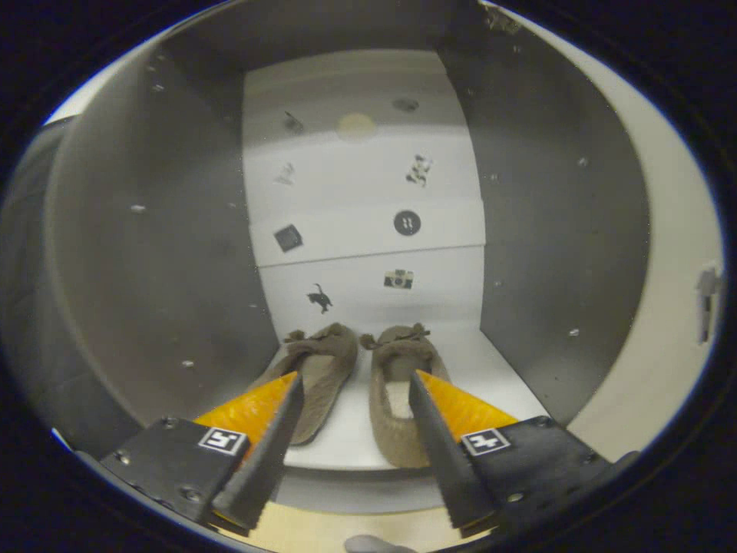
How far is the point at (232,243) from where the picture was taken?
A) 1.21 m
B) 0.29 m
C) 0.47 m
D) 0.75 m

B

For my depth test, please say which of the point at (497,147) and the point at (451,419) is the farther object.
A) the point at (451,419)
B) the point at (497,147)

B

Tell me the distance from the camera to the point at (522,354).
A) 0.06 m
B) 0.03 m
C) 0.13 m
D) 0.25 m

D

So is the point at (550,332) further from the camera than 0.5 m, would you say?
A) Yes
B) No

B

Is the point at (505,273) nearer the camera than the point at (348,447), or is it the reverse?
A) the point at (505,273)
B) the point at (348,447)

B

